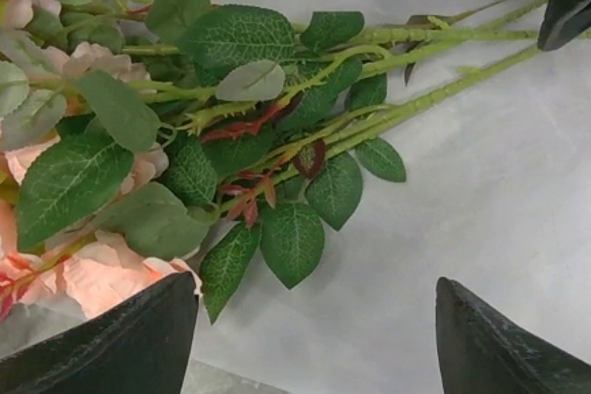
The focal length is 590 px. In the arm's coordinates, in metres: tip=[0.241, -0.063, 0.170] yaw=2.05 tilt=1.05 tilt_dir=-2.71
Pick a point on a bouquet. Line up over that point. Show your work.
Bouquet: pixel (145, 127)
Spot straight below the gripper: (297, 301)
Offset right in the picture ≈ -0.064 m
Offset up in the picture ≈ 0.066 m
Picture right, in the arm's axes = (cos(yaw), sin(yaw)) = (cos(2.05), sin(2.05)) = (-0.461, 0.887)
Picture up, in the arm's axes = (-sin(yaw), cos(yaw)) = (-0.887, -0.461)
Move = offset right · picture right + offset up · picture up = -0.064 · (-0.461, 0.887) + 0.066 · (-0.887, -0.461) = (-0.029, -0.087) m
Target = tip + move = (0.241, -0.063) + (-0.029, -0.087) = (0.212, -0.150) m
Length of the move = √((-0.029)² + (-0.087)²) = 0.092 m
Already lined up (within 0.02 m)? 0.092 ≥ 0.02, so no
